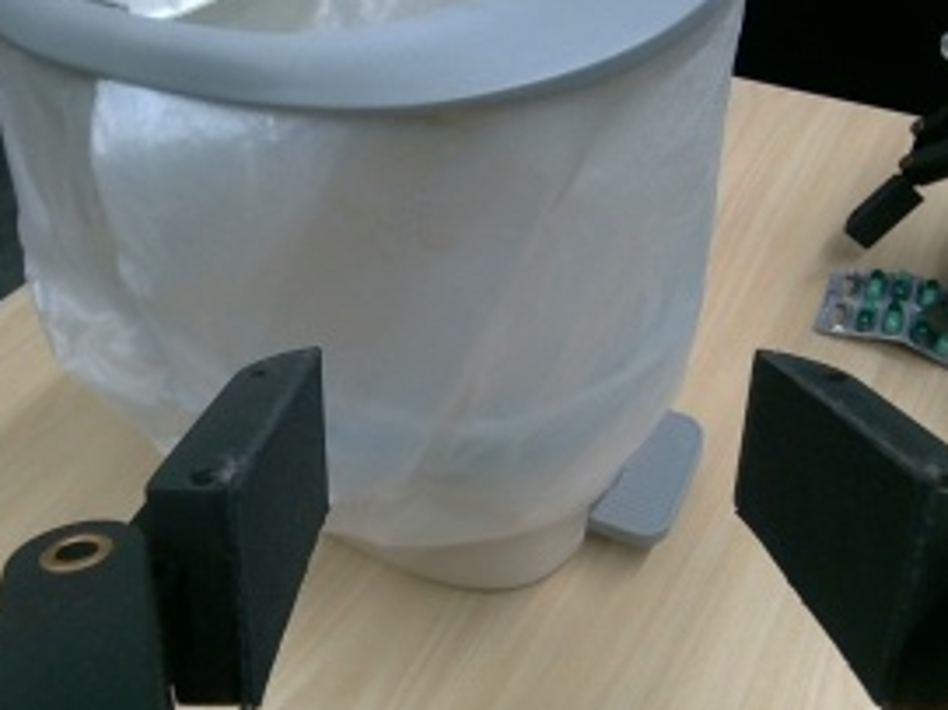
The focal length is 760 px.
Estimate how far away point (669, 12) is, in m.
0.156
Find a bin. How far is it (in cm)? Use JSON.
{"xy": [428, 250], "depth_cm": 17.6}
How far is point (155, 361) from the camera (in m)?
0.236
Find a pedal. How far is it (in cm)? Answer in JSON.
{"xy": [645, 480], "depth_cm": 32.7}
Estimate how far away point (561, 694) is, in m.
0.297
